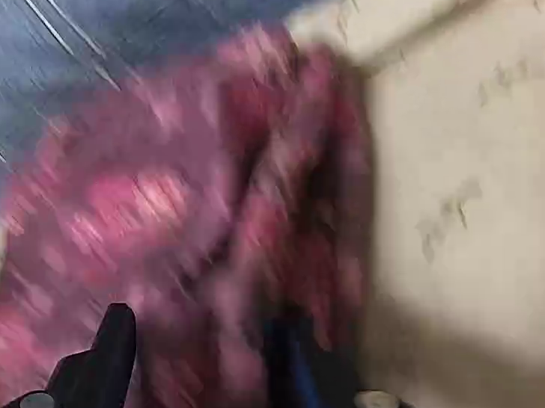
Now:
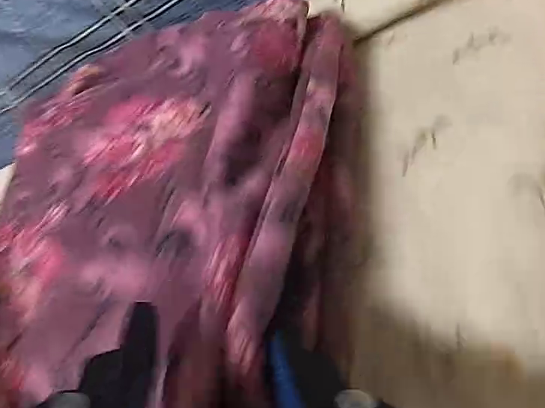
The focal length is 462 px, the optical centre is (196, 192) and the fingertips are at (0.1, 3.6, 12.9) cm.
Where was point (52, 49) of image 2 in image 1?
[29, 100]
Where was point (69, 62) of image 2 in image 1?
[49, 111]
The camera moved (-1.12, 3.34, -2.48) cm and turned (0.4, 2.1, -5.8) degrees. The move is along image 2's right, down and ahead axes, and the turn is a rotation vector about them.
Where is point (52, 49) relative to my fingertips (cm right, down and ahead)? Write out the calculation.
Same point in image 1: (29, 100)
Lens distortion: too large to triangulate
Depth ≈ 32.5 cm
Right of the camera ≈ -11.0 cm
Down from the camera ≈ -10.8 cm
From the fingertips = (right, down, depth) − fingertips = (-11.0, -10.8, 32.5) − (0.1, 3.6, 12.9) = (-11.1, -14.4, 19.6) cm
Between the fingers? no
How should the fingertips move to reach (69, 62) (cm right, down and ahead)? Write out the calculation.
Same point in image 1: (49, 111)
Lens distortion: too large to triangulate
Depth ≈ 32.8 cm
Right of the camera ≈ -9.6 cm
Down from the camera ≈ -9.8 cm
From the fingertips = (right, down, depth) − fingertips = (-9.6, -9.8, 32.8) − (0.1, 3.6, 12.9) = (-9.7, -13.4, 19.9) cm
Between the fingers? no
